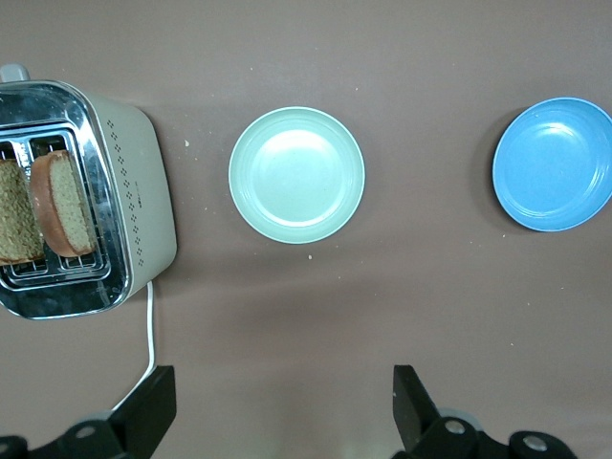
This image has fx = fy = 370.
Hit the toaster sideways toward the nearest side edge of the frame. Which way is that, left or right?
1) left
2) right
1
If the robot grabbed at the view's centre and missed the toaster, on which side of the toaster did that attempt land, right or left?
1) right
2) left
1
